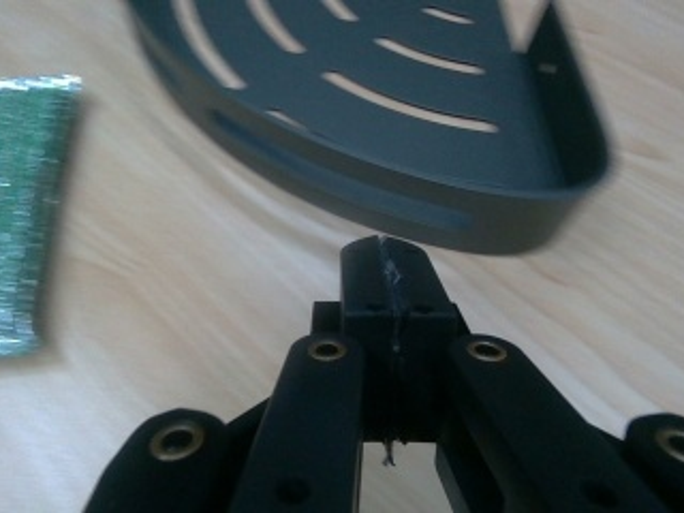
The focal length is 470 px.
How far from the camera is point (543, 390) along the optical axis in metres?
0.064

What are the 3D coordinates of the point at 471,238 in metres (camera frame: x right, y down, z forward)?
(0.050, -0.007, 0.182)

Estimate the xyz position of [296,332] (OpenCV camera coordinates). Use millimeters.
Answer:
(-17, 28, 171)

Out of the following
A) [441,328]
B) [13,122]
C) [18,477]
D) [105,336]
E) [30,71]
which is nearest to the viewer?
[441,328]

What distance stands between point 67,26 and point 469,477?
0.943 ft

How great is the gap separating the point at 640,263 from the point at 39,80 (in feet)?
0.899

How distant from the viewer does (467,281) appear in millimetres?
186

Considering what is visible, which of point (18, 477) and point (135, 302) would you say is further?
point (135, 302)

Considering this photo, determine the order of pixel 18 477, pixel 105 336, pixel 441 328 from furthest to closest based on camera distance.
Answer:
1. pixel 105 336
2. pixel 18 477
3. pixel 441 328

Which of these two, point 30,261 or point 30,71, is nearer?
point 30,261

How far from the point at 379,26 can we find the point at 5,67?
0.636ft

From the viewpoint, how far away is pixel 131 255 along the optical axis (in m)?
0.182

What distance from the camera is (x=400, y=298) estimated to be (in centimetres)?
8.5

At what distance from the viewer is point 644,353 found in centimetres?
17.6

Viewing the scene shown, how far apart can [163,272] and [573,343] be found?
0.159 m

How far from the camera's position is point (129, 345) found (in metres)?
0.165

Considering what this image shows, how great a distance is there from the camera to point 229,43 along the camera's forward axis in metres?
0.242

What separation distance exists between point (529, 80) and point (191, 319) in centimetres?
20.2

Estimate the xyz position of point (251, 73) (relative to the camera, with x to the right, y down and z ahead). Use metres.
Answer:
(-0.046, -0.092, 0.233)

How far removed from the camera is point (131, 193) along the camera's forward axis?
196 millimetres

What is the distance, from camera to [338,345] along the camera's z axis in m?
0.076

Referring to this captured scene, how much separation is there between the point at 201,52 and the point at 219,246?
0.116 m

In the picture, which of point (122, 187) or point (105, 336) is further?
point (122, 187)
